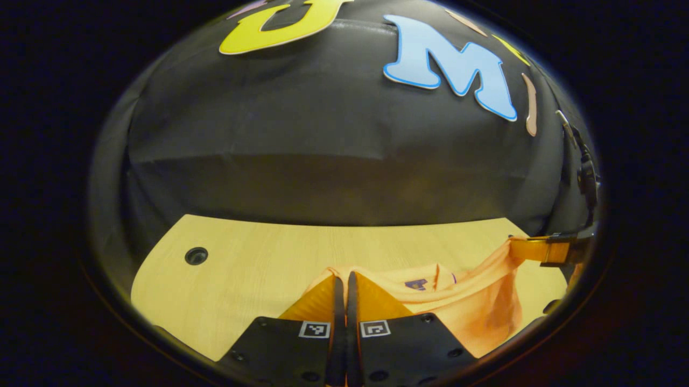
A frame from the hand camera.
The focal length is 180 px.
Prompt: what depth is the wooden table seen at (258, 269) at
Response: 24.9 cm.

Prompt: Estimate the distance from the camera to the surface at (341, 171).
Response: 33.1 cm.

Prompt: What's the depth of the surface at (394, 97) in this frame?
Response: 27.0 cm.

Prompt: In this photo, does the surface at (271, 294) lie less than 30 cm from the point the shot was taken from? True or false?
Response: True.

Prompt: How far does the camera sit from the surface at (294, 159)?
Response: 31.1 cm.

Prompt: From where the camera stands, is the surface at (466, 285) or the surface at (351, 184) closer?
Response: The surface at (466, 285).

